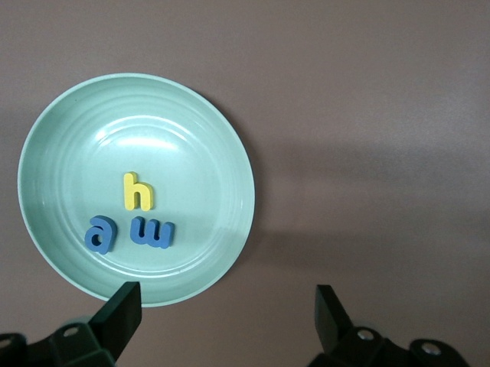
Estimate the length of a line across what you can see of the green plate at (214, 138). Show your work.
Actual size ≈ 19.8 cm
Edges: (18, 170), (254, 208)
Size in the image = √((254 − 18)² + (208 − 170)²) = 239 px
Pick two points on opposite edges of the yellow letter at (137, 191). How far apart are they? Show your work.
Actual size ≈ 2.5 cm
Edges: (124, 191), (152, 191)
Size in the image = 152 − 124 = 28 px
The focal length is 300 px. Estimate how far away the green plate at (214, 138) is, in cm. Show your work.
Distance = focal length × actual size / size in the image = 300 × 19.8 / 239 = 24.9 cm
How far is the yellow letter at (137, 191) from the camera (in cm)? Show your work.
Distance = focal length × actual size / size in the image = 300 × 2.5 / 28 = 26.8 cm
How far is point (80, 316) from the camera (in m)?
0.29
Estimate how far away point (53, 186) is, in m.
0.26
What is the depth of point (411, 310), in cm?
28.8
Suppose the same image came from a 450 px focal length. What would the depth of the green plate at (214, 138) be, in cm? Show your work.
Distance = focal length × actual size / size in the image = 450 × 19.8 / 239 = 37.3 cm
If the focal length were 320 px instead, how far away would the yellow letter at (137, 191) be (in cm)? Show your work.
Distance = focal length × actual size / size in the image = 320 × 2.5 / 28 = 28.6 cm
